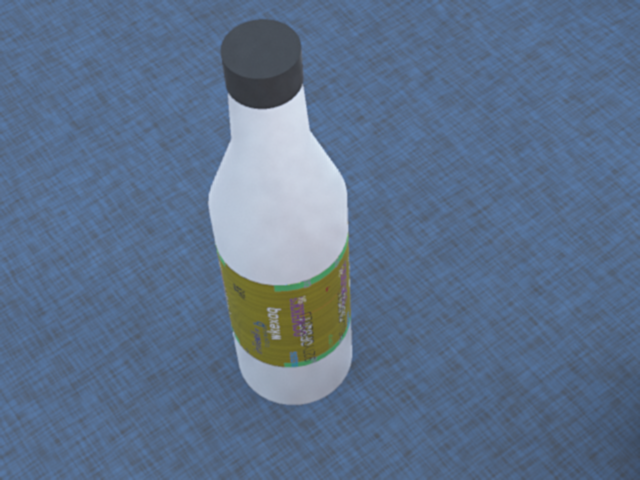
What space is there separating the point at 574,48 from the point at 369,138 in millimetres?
146

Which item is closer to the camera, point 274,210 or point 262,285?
point 274,210

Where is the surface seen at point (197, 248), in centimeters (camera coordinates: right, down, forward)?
(-6.9, 0.5, 67.5)

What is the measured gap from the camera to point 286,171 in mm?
481

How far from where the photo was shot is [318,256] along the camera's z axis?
0.515 meters

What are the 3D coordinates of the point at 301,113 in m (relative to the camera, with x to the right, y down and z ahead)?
(-0.007, -0.049, 0.466)

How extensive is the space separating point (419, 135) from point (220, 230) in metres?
0.235

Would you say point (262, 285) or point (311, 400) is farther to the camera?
point (311, 400)

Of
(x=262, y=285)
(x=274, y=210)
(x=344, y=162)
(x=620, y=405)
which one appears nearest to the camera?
(x=274, y=210)

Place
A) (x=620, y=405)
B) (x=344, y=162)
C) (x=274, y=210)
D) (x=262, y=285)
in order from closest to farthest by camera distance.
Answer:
(x=274, y=210) → (x=262, y=285) → (x=620, y=405) → (x=344, y=162)

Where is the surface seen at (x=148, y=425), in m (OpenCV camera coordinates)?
(-0.087, 0.095, 0.615)

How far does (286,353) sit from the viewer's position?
1.882ft

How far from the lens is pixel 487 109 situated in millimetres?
725

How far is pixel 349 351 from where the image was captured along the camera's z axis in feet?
2.022

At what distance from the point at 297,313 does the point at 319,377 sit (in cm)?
6.7

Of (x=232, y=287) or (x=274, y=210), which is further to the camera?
(x=232, y=287)

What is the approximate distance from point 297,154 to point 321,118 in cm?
25.1

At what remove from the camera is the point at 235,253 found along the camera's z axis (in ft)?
1.686

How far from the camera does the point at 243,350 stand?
594 mm

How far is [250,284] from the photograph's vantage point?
52.9 cm

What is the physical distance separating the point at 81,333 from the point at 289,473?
0.459ft

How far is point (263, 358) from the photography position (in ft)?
1.913

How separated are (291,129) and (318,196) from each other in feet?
0.137
